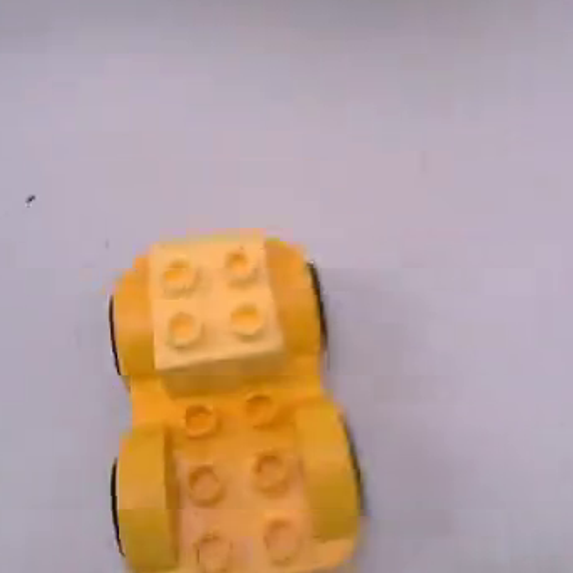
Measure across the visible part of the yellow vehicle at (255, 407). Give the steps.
True span ~ 5.3 cm
Edge pixels: (128, 430), (331, 394)
Apparent span = sqrt((331 - 128)**2 + (430 - 394)**2) = 206 px
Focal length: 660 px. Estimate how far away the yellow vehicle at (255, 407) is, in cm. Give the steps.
Distance from the camera = focal length * true span / apparent span = 660 * 5.3 / 206 = 17.0 cm
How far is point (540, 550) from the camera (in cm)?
17.2
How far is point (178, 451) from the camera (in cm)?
16.5
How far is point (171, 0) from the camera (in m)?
0.314
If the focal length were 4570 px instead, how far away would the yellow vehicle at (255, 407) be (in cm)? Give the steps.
Distance from the camera = focal length * true span / apparent span = 4570 * 5.3 / 206 = 117.6 cm
